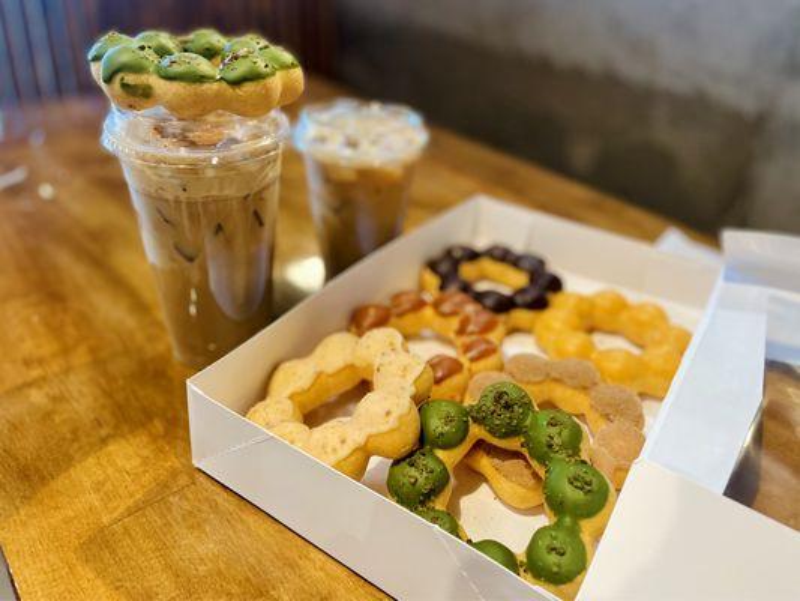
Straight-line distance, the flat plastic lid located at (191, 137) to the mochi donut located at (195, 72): 4.1 cm.
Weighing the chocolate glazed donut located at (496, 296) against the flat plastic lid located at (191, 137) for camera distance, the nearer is the flat plastic lid.
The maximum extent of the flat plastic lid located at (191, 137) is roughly 9.4 cm.
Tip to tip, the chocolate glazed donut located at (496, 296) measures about 8.7 cm.
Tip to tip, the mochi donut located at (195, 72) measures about 10.4 cm.
